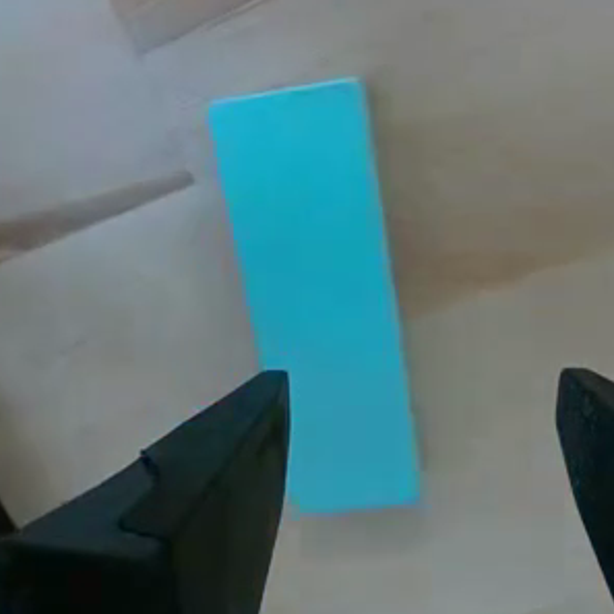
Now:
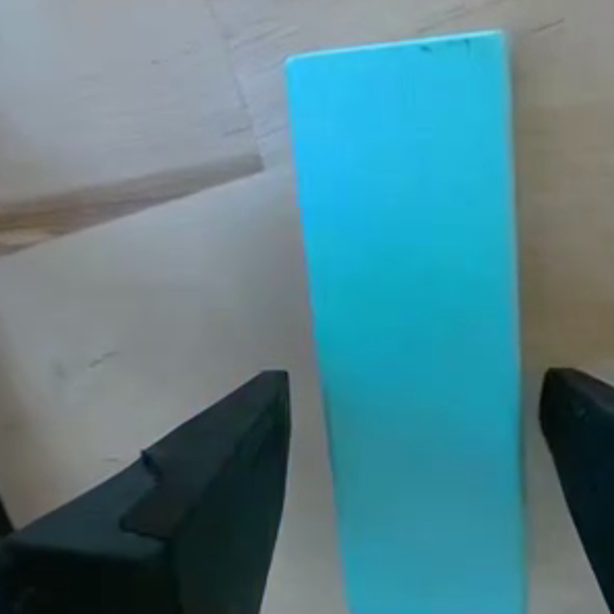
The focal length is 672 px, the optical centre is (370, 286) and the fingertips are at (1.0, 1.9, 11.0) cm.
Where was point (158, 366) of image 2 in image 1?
[120, 351]
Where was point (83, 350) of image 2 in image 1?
[52, 344]
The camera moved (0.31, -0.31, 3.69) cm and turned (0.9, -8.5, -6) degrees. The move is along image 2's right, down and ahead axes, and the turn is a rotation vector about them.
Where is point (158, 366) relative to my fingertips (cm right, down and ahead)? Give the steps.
Match in image 1: (120, 351)
Lens distortion: small
With the camera's turn undone = (120, 351) rotated by (-0.9, 8.5, 6) degrees = (222, 338)
Parallax in x = 222 - 158 = 64 px
Pixels from centre = 222 - 370 = -148 px
Depth = (focal length * move right - pixels from centre * move ahead) / parallax = (672 * 0.31 - (-148) * 3.69) / 64 = (208.32 - (-546.12)) / 64 = 754.44 / 64 = 11.8 cm
Right of the camera = (x - centre x) * depth / focal length = (158 - 370) * 11.8 / 672 = -3.7 cm
Down from the camera = (y - centre y) * depth / focal length = (366 - 286) * 11.8 / 672 = 1.4 cm
Offset = (right, down, depth) - fingertips = (-3.7, 1.4, 11.8) - (1.0, 1.9, 11.0) = (-4.7, -0.5, 0.8) cm
Between the fingers? maybe
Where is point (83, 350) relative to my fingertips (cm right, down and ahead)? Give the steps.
Match in image 1: (52, 344)
Lens distortion: small
With the camera's turn undone = (52, 344) rotated by (-0.9, 8.5, 6) degrees = (162, 324)
Parallax in x = 162 - 83 = 79 px
Pixels from centre = 162 - 370 = -208 px
Depth = (focal length * move right - pixels from centre * move ahead) / parallax = (672 * 0.31 - (-208) * 3.69) / 79 = (208.32 - (-767.52)) / 79 = 975.84 / 79 = 12.4 cm
Right of the camera = (x - centre x) * depth / focal length = (83 - 370) * 12.4 / 672 = -5.3 cm
Down from the camera = (y - centre y) * depth / focal length = (350 - 286) * 12.4 / 672 = 1.2 cm
Offset = (right, down, depth) - fingertips = (-5.3, 1.2, 12.4) - (1.0, 1.9, 11.0) = (-6.3, -0.7, 1.4) cm
Between the fingers? no
